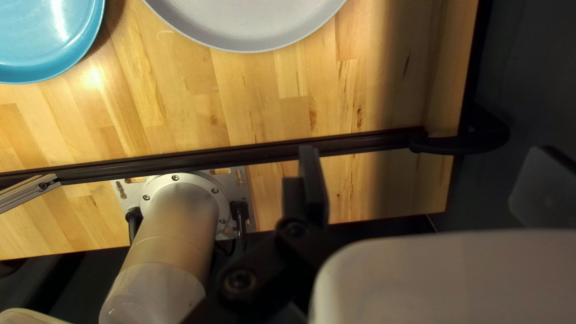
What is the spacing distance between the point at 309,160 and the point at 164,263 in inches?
10.89

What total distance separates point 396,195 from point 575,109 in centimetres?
22.6

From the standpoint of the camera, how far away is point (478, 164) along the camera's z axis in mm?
580

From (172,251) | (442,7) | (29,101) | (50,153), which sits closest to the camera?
(172,251)

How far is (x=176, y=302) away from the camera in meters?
0.323

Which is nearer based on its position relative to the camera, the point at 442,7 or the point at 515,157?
the point at 442,7

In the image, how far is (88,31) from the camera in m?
0.367

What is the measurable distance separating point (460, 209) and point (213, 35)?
1.705ft

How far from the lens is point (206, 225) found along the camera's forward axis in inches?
16.68

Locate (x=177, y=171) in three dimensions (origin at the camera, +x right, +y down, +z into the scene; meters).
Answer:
(-0.150, 0.013, 0.472)

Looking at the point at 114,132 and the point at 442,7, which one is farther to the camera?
the point at 114,132

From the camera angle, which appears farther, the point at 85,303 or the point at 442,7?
the point at 85,303

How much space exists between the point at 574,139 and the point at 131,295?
1.644 ft

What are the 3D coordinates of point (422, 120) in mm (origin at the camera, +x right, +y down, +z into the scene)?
(172, -54, 462)

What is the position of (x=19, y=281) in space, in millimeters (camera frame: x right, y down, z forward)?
(-556, 248, 705)

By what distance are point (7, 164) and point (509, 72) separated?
68.5cm

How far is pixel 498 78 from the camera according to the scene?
50.7cm

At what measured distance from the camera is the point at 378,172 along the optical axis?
0.501 metres

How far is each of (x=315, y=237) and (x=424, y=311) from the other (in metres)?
0.039

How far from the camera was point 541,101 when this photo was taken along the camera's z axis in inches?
17.54

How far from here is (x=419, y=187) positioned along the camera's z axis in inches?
20.43

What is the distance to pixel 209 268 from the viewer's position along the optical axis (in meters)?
0.394

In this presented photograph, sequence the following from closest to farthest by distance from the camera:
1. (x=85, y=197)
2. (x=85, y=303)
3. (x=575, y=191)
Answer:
(x=575, y=191)
(x=85, y=197)
(x=85, y=303)
